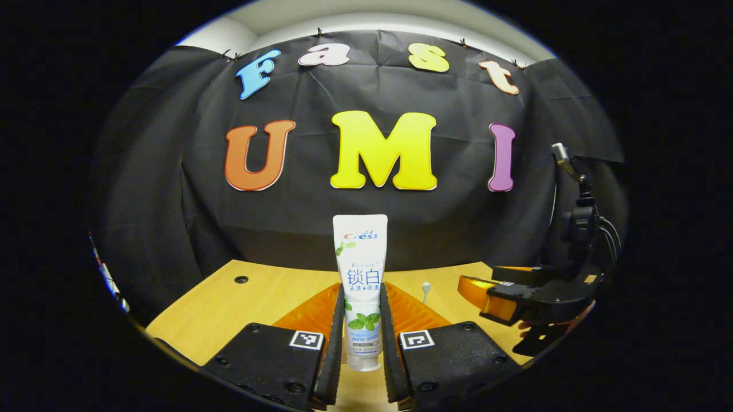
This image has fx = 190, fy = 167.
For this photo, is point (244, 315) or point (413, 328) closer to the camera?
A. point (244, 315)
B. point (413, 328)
B
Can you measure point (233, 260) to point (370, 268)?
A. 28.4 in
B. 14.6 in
A
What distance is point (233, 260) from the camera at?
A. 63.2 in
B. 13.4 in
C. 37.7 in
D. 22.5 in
D
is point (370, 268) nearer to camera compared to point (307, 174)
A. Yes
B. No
A
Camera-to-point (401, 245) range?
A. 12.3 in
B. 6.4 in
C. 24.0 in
C
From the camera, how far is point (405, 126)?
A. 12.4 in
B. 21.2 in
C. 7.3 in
B
